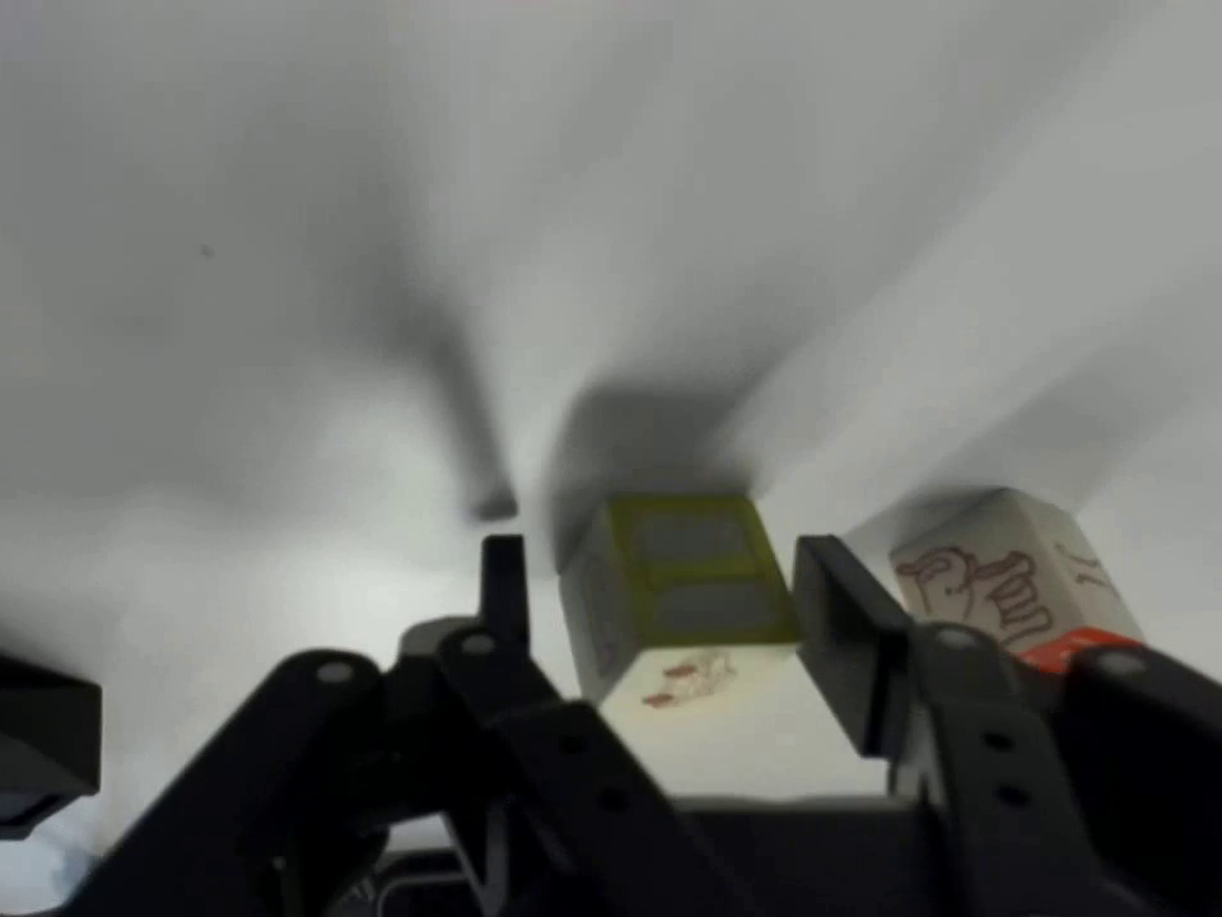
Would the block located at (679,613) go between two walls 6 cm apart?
yep
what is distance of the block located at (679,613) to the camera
around 6.1 in
